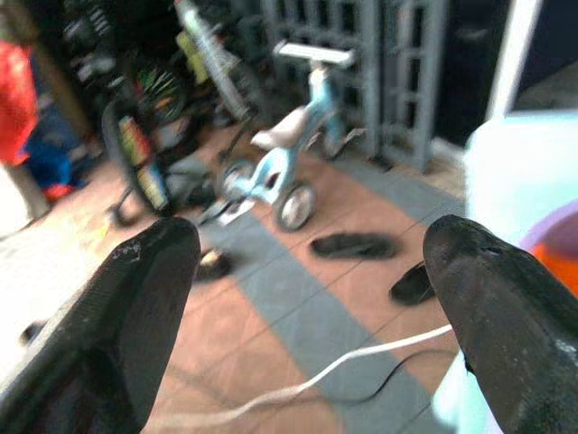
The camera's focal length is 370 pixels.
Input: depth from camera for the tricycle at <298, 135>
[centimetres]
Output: 112.1
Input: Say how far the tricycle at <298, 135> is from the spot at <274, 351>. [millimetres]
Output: 627
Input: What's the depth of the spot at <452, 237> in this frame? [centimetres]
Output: 9.0
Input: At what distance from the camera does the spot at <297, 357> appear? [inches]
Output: 34.6
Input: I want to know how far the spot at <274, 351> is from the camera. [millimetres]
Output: 898
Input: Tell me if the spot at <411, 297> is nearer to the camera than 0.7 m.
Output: no
